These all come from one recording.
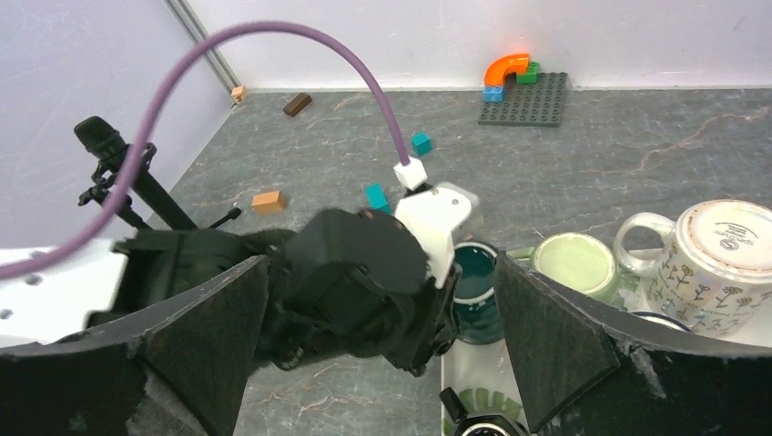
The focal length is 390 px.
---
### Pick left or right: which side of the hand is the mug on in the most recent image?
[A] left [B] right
B

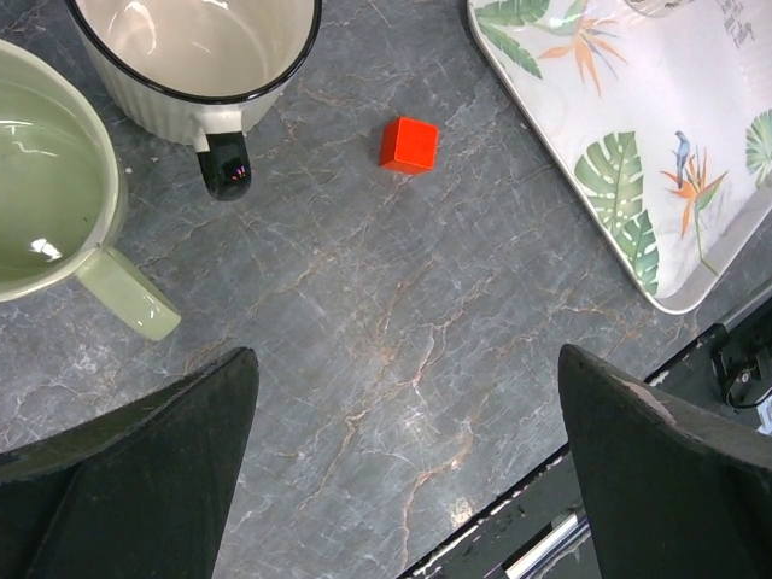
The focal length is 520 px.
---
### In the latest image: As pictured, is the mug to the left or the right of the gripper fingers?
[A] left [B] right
A

